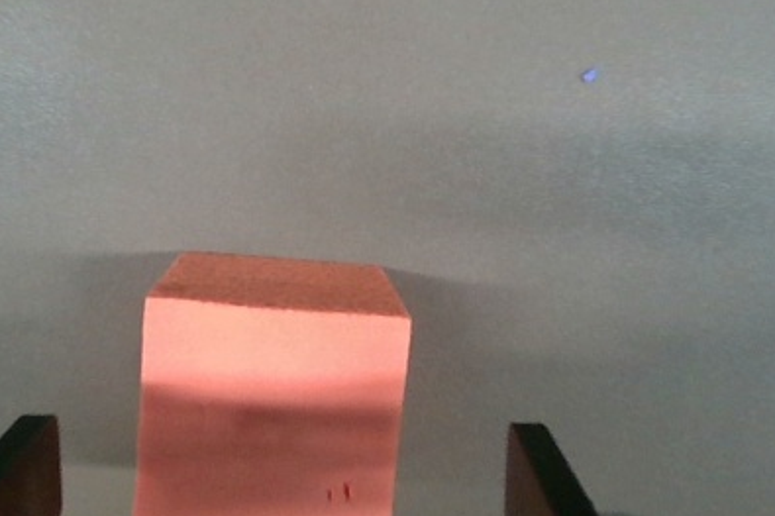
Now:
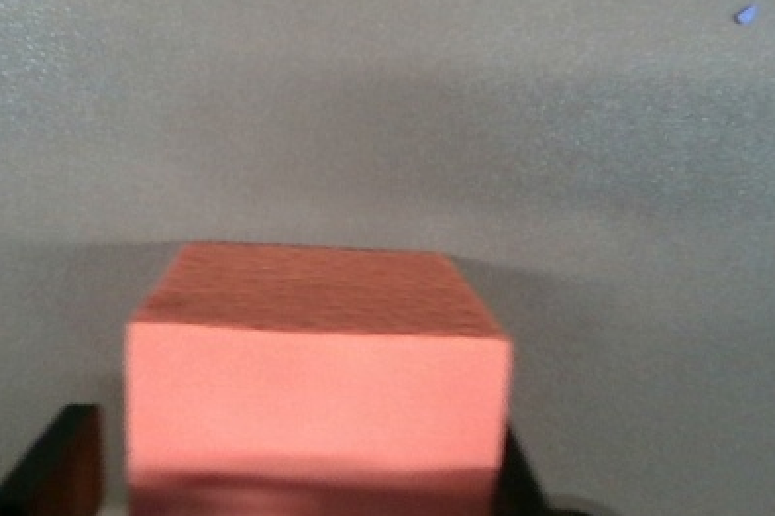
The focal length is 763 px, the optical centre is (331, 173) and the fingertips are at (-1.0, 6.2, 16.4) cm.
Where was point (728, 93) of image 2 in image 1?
[579, 134]
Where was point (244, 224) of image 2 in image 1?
[207, 239]
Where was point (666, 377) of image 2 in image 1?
[540, 357]
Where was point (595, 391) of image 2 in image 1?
[484, 367]
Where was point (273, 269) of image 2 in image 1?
[248, 271]
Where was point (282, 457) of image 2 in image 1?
[251, 394]
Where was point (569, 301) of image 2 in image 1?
[463, 297]
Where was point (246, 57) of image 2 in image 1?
[208, 111]
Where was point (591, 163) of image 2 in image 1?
[475, 190]
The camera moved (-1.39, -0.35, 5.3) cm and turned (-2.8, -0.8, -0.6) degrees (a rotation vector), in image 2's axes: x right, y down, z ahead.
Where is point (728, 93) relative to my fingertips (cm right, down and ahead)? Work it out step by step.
Same point in image 1: (579, 134)
Lens distortion: small
Corrected for the turn = (579, 134) rotated by (2.8, 0.8, 0.6) degrees = (592, 99)
Disparity in x = 592 - 728 = -136 px
Pixels from centre = 592 - 331 = 261 px
Depth = (focal length * move right - pixels from centre * move ahead) / disparity = (763 * (-1.39) - 261 * 5.3) / (-136) = (-1060.57 - 1383.3) / (-136) = -2443.87 / (-136) = 18.0 cm
Right of the camera = (x - centre x) * depth / focal length = (728 - 331) * 18.0 / 763 = 9.4 cm
Down from the camera = (y - centre y) * depth / focal length = (93 - 173) * 18.0 / 763 = -1.9 cm
Offset = (right, down, depth) - fingertips = (9.4, -1.9, 18.0) - (-1.0, 6.2, 16.4) = (10.4, -8.1, 1.6) cm
Would the fingertips close on that exact spot? no
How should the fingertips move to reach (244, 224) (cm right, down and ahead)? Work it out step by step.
Same point in image 1: (207, 239)
Lens distortion: small
Corrected for the turn = (207, 239) rotated by (2.8, 0.8, 0.6) degrees = (218, 200)
Disparity in x = 218 - 244 = -26 px
Pixels from centre = 218 - 331 = -113 px
Depth = (focal length * move right - pixels from centre * move ahead) / disparity = (763 * (-1.39) - (-113) * 5.3) / (-26) = (-1060.57 - (-598.9)) / (-26) = -461.67 / (-26) = 17.8 cm
Right of the camera = (x - centre x) * depth / focal length = (244 - 331) * 17.8 / 763 = -2.0 cm
Down from the camera = (y - centre y) * depth / focal length = (224 - 173) * 17.8 / 763 = 1.2 cm
Offset = (right, down, depth) - fingertips = (-2.0, 1.2, 17.8) - (-1.0, 6.2, 16.4) = (-1.0, -5.0, 1.4) cm
Would the fingertips close on that exact spot? no
